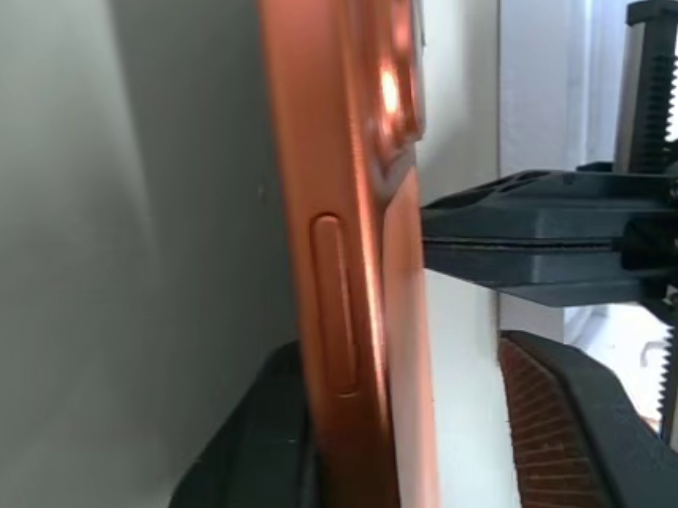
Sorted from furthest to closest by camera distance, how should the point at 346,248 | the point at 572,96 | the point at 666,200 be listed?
the point at 572,96 > the point at 666,200 > the point at 346,248

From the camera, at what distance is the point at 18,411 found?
0.069 metres

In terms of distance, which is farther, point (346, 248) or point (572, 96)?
point (572, 96)

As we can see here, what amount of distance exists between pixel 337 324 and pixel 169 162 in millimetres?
36

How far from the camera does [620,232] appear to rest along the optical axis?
0.143 m

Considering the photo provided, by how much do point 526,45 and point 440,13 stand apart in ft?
0.180

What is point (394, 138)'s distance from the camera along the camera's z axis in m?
0.076

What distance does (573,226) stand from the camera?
5.42 inches

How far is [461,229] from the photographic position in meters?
0.132

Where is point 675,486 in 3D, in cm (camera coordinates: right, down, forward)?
(3.3, 2.3, 5.9)

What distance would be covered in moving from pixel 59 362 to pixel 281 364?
0.026 meters

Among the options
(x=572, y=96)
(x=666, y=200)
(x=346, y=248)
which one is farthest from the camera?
(x=572, y=96)

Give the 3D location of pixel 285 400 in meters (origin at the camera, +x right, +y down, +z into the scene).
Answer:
(-0.006, 0.017, 0.072)

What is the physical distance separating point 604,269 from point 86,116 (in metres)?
0.117

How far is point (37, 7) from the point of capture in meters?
0.069

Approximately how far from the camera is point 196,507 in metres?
0.060

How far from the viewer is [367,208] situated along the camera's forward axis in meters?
0.061

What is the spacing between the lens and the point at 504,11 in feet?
0.673

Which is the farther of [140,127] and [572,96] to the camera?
[572,96]

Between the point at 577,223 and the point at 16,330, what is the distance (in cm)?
11.3

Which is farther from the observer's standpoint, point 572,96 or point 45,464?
point 572,96

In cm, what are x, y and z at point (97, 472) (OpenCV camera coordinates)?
(-3.0, 2.7, 7.6)
